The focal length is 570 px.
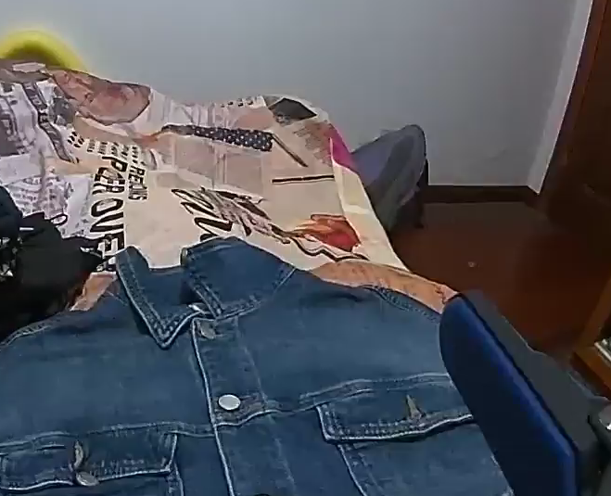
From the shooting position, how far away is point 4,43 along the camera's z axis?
4.524 ft

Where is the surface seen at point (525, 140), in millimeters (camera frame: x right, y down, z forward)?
(997, -435, 2394)

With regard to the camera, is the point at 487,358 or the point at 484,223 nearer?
the point at 487,358

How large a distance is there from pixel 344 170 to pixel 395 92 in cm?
102.3

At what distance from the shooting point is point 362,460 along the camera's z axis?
1.205 ft

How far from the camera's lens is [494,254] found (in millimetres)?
2038

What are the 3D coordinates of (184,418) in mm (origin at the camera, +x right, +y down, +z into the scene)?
(-82, 127, 397)

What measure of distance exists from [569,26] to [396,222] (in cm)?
124.5

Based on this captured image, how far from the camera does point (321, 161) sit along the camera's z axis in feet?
3.45

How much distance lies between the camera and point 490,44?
6.711 ft

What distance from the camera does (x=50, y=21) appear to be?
55.35 inches

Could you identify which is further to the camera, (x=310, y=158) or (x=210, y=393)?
(x=310, y=158)

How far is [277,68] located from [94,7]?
615 mm

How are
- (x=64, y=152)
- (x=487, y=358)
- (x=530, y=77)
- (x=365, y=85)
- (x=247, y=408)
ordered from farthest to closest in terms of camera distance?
1. (x=530, y=77)
2. (x=365, y=85)
3. (x=64, y=152)
4. (x=247, y=408)
5. (x=487, y=358)

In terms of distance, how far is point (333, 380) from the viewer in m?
0.43

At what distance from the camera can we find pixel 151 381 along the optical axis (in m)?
0.44

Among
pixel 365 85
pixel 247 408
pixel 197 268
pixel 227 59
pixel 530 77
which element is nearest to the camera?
pixel 247 408

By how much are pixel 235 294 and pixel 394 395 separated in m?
0.19

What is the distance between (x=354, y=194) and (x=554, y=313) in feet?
3.52

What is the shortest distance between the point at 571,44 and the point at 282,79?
53.55 inches

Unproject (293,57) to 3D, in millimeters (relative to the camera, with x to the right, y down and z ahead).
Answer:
(-30, -607, 1762)

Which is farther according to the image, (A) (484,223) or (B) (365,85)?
(A) (484,223)

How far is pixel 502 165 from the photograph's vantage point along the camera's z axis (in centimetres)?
241.0
